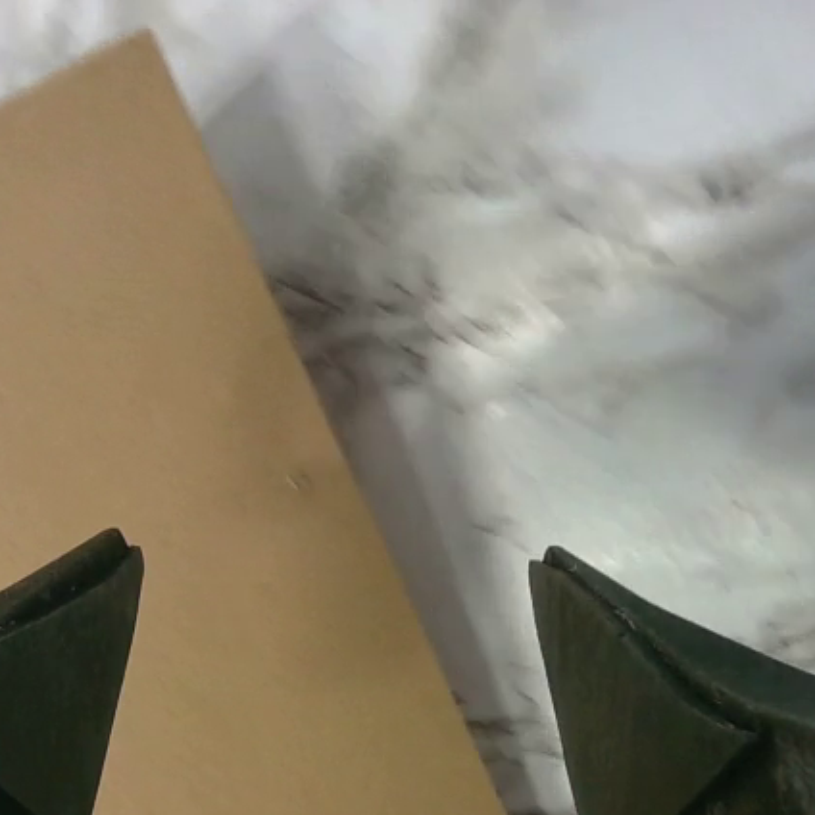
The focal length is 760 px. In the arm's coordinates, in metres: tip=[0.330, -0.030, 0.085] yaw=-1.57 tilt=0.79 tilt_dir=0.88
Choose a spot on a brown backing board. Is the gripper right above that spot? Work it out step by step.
Brown backing board: pixel (20, 348)
Where the gripper would land: (509, 449)
Error right in the picture ~ -0.091 m
Error up in the picture ~ 0.032 m
Picture right, in the arm's axes = (cos(yaw), sin(yaw)) = (cos(-1.57), sin(-1.57)) = (0.001, -1.000)
Picture up, in the arm's axes = (-sin(yaw), cos(yaw)) = (1.000, 0.001)
Move = error right * picture right + error up * picture up = -0.091 * (0.001, -1.000) + 0.032 * (1.000, 0.001) = (0.032, 0.091) m
Target = tip + move = (0.330, -0.030) + (0.032, 0.091) = (0.362, 0.061) m
Distance to move = sqrt(0.032**2 + 0.091**2) = 0.096 m
Lined up (within 0.02 m)? 0.096 >= 0.02, so no
